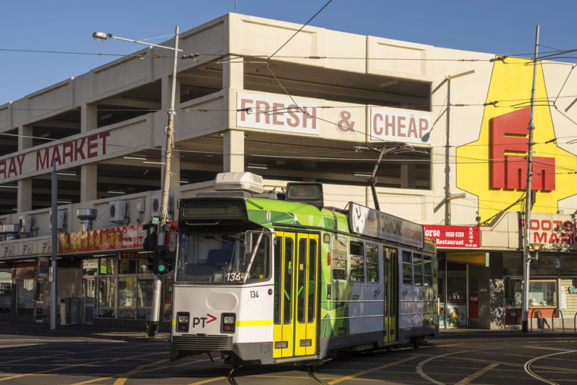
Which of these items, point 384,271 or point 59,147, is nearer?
point 384,271

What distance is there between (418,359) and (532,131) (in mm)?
17476

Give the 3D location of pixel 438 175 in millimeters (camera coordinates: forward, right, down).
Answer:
(37024, 6631, -774)

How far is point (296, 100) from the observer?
34.0m

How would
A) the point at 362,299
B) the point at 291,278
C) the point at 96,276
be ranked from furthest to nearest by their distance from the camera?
1. the point at 96,276
2. the point at 362,299
3. the point at 291,278

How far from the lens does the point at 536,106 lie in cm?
3879

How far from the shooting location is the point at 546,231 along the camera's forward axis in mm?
37019

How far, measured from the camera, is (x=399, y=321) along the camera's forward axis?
21635 millimetres

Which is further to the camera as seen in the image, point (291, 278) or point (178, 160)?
point (178, 160)

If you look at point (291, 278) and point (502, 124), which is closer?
point (291, 278)

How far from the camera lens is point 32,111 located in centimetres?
4468

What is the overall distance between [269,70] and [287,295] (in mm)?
21219

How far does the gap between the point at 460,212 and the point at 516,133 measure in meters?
4.78

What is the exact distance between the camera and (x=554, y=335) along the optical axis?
32664 millimetres

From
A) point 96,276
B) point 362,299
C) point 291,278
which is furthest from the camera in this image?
point 96,276

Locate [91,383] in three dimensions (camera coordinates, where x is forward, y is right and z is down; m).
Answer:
(14.33, -3.35, 3.25)

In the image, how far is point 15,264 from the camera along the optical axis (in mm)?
47714

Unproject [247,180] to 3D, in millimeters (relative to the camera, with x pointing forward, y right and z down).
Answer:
(16946, -830, -231)

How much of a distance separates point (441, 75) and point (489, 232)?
23.9 ft

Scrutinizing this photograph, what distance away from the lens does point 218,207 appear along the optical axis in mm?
14841

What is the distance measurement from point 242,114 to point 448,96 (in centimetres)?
999

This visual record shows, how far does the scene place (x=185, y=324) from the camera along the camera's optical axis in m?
14.8

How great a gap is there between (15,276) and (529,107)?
96.6 feet
